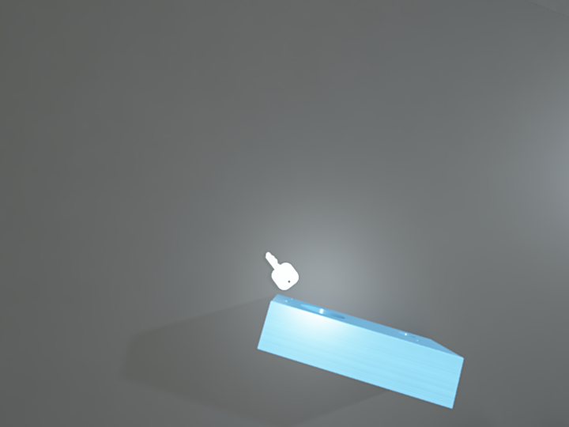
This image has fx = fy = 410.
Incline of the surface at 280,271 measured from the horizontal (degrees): 1°
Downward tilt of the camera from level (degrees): 82°
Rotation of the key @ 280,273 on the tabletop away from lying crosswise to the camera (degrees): 52°
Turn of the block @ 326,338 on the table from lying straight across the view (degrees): 16°
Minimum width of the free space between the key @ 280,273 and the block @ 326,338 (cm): 0.7 centimeters
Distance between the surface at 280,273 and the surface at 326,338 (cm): 11.6 centimeters
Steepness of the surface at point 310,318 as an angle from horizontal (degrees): 1°
